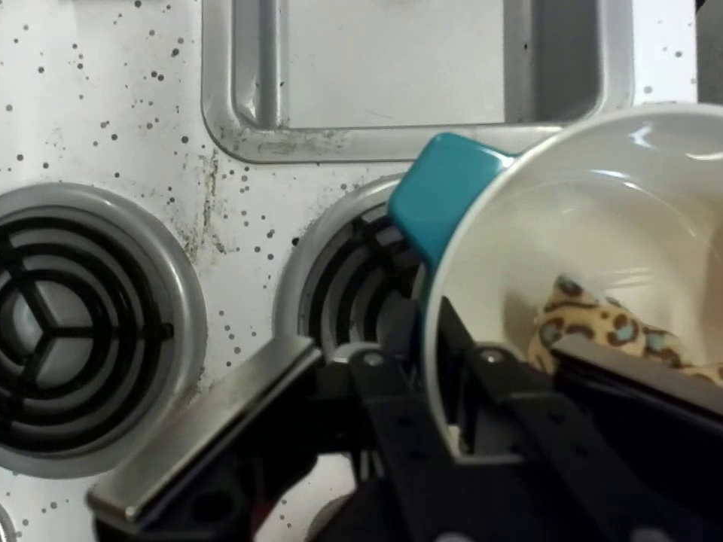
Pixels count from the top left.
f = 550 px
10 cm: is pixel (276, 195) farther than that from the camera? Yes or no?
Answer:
Yes
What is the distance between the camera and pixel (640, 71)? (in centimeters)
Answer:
The depth is 25.7 cm.
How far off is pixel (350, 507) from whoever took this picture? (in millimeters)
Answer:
87 mm from the camera.
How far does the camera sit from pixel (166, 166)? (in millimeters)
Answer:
I'd estimate 273 mm.
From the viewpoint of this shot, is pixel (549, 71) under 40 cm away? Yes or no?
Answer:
Yes
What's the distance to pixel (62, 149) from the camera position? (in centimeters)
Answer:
It's 27.3 cm away.
